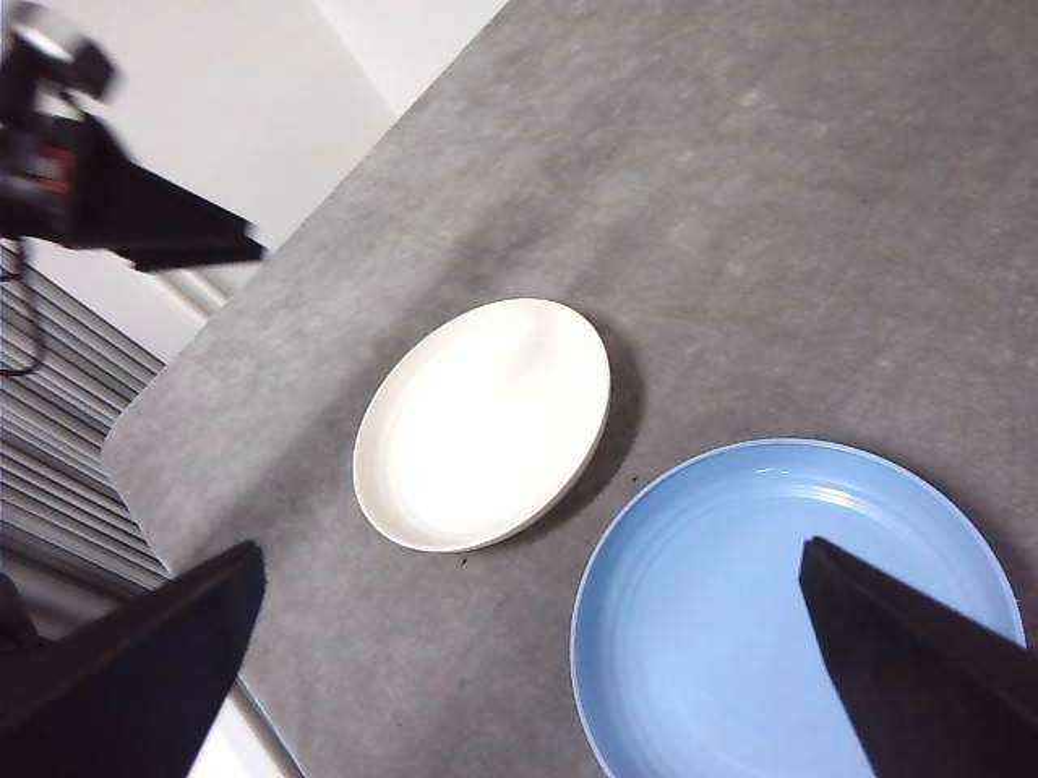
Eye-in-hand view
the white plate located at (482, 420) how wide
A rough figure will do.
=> approx. 20 centimetres
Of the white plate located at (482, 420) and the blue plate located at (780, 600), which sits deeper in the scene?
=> the white plate
